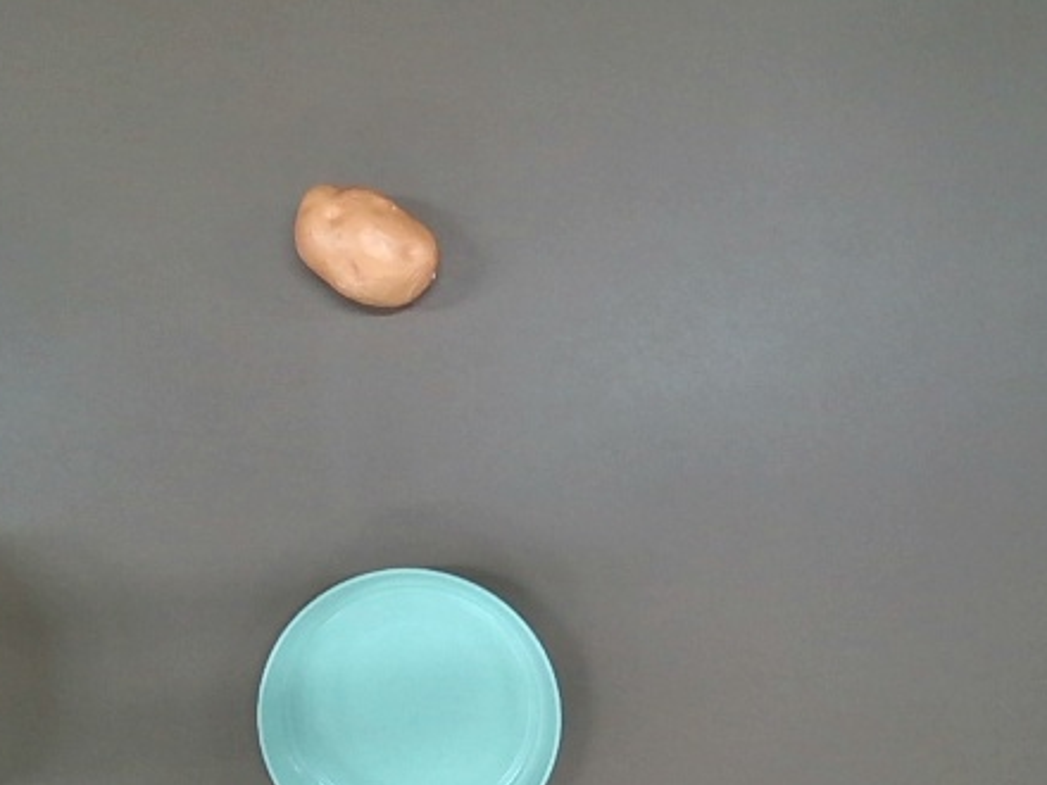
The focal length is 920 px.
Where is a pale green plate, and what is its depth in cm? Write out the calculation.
Pixel: (410, 719)
Edges: (258, 717), (560, 717)
Span in the image = 560 − 258 = 302 px
Real span ≈ 19.9 cm
Distance from the camera = focal length × real span / span in the image = 920 × 19.9 / 302 = 60.6 cm
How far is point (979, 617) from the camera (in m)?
0.623
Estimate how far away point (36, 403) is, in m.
0.614
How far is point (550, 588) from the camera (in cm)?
62.1
